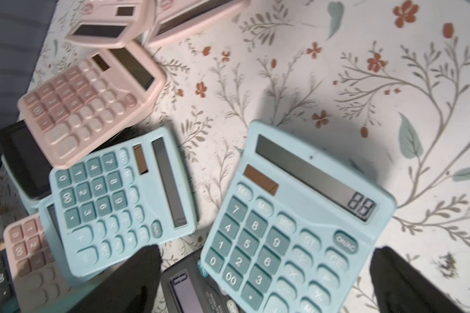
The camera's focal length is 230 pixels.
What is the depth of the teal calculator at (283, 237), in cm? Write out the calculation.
Actual span ≈ 14.9 cm
Edges: (244, 310), (329, 155)
Span in the image = √((329 - 244)² + (310 - 155)²) = 177 px
Distance = focal length · actual span / span in the image = 230 · 14.9 / 177 = 19.4 cm
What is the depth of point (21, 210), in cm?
51.4
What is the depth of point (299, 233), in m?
0.186
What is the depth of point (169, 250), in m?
0.305
